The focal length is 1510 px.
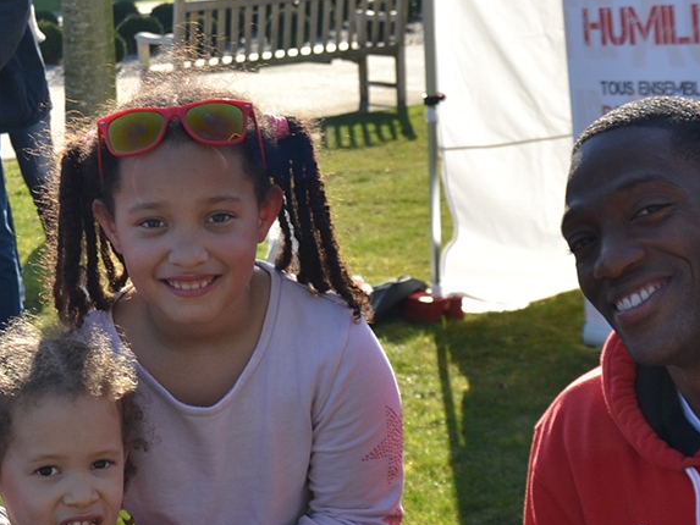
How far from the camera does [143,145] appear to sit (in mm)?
2428

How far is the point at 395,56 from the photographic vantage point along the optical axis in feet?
45.4

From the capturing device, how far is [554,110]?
7740 millimetres

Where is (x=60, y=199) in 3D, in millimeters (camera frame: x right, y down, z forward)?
(-509, -111, 2632)

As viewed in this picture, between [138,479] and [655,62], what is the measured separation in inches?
165

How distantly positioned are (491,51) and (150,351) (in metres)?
5.37

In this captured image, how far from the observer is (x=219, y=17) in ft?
41.5

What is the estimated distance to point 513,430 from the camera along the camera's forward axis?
5908mm

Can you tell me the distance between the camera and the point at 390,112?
1364cm

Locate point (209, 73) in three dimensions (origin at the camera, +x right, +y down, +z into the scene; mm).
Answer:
(-259, -347, 2780)

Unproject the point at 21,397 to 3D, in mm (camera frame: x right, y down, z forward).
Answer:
(-499, 205, 2262)

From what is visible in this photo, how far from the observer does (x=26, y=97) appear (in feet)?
19.9

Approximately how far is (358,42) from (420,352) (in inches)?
271

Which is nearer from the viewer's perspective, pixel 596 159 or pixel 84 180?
pixel 596 159

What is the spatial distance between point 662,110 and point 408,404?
411 centimetres

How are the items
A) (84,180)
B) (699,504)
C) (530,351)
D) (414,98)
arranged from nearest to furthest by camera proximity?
(699,504) → (84,180) → (530,351) → (414,98)

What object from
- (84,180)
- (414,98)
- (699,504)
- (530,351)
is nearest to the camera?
(699,504)

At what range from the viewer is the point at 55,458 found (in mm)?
2260

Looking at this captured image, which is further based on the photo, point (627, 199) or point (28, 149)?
point (28, 149)

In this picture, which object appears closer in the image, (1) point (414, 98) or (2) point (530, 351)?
(2) point (530, 351)

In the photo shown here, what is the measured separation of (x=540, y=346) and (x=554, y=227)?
3.19 feet

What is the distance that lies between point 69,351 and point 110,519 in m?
0.27

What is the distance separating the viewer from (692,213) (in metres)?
2.15
